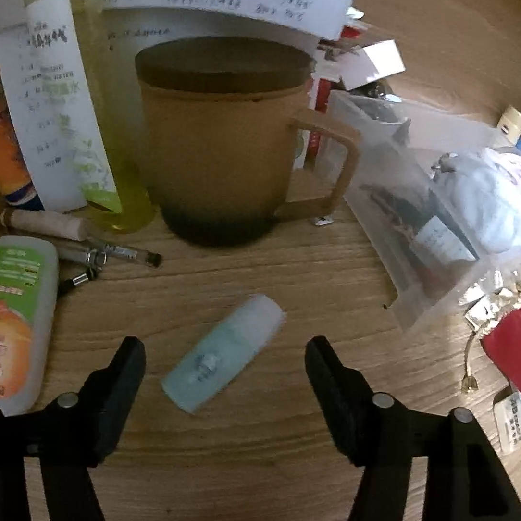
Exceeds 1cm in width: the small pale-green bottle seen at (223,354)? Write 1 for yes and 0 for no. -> 1
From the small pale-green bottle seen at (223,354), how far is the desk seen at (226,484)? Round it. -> 6cm
